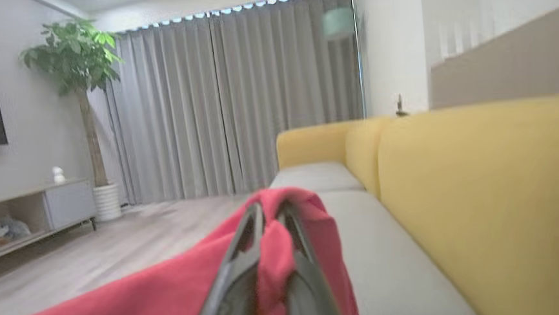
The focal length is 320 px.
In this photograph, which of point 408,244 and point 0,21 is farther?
point 0,21

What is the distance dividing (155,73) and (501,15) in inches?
128.90

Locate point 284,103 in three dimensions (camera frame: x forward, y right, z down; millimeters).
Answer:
(3555, 47, -578)

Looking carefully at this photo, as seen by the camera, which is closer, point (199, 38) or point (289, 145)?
point (289, 145)

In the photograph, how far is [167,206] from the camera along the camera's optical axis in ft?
11.20

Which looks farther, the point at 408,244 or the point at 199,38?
the point at 199,38

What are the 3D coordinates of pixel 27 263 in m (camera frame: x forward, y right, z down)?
(2.049, -1.749, 0.729)

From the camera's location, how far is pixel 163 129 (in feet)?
12.14

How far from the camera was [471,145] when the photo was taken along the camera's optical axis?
64.6 centimetres

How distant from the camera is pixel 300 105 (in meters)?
3.54

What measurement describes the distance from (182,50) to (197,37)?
8.58 inches

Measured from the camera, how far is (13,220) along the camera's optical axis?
2177 millimetres

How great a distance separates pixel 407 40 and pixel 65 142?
3028mm

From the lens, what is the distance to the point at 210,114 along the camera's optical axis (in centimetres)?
363.7

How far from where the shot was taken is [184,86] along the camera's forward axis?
3641 millimetres

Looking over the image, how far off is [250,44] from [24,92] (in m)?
2.16

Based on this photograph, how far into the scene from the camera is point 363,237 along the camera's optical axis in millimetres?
872

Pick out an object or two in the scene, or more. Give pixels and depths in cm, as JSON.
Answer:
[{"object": "yellow backrest", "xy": [530, 219], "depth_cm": 46.2}]
